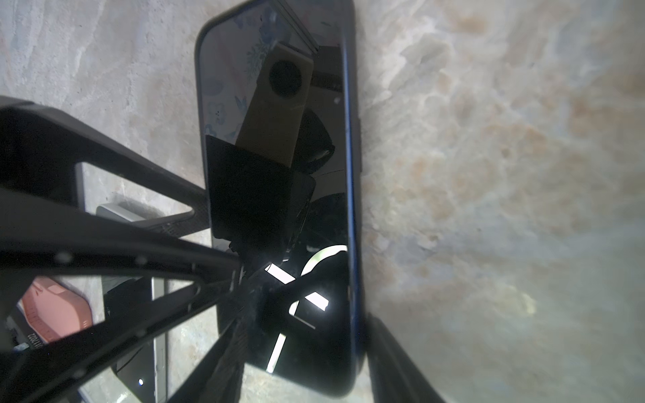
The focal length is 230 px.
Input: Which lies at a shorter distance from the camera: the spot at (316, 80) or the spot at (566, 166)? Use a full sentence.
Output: The spot at (316, 80) and the spot at (566, 166) differ in depth, and the closer of them is the spot at (566, 166).
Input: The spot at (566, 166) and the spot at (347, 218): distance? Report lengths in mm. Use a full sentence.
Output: As the crow flies, the spot at (566, 166) to the spot at (347, 218) is 66 millimetres.
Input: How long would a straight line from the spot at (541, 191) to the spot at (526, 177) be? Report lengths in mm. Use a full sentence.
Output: The segment joining the spot at (541, 191) and the spot at (526, 177) has a length of 5 millimetres.
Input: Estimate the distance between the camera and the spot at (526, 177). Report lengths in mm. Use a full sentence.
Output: The spot at (526, 177) lies at roughly 69 millimetres from the camera.
